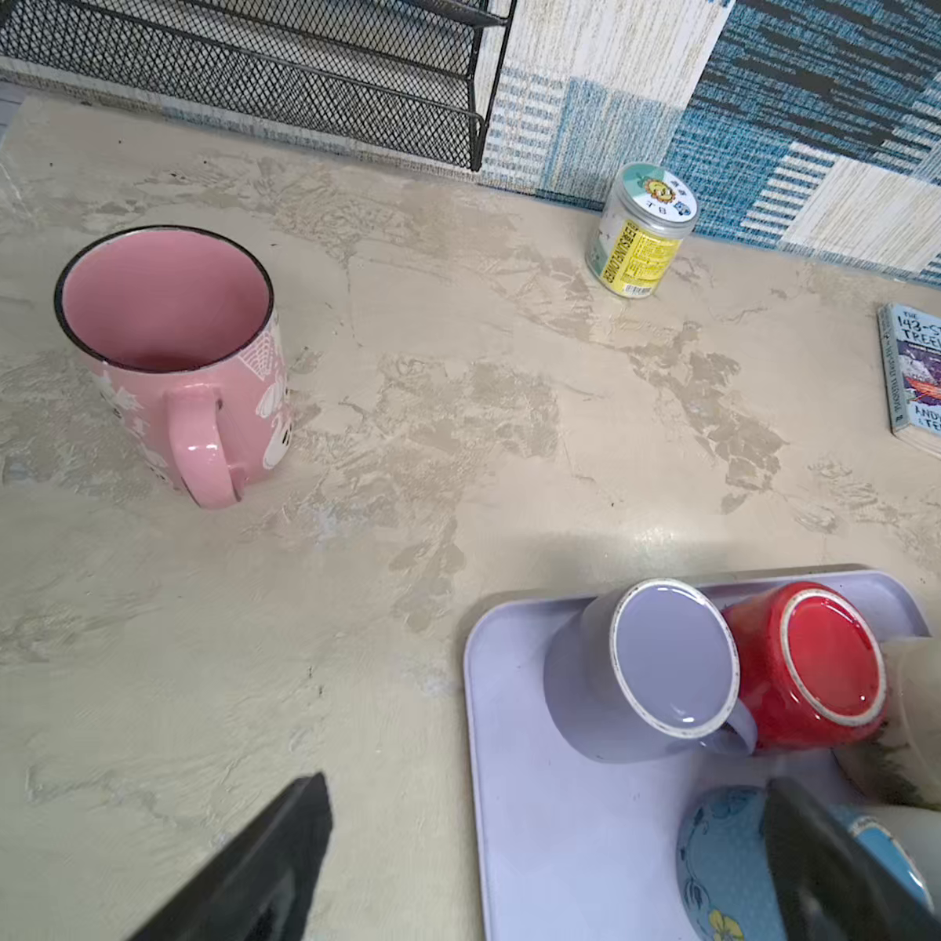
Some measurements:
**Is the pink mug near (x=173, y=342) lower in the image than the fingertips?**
no

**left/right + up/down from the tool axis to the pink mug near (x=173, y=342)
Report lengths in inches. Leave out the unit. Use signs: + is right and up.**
(-8.3, 0.2)

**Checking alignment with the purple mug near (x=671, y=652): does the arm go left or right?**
right

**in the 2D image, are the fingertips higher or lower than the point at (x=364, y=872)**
higher

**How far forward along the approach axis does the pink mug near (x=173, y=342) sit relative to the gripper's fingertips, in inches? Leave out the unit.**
9.5

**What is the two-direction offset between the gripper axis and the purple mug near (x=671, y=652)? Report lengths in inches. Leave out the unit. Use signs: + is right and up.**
(2.6, -4.7)

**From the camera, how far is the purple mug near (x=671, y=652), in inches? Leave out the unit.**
10.6

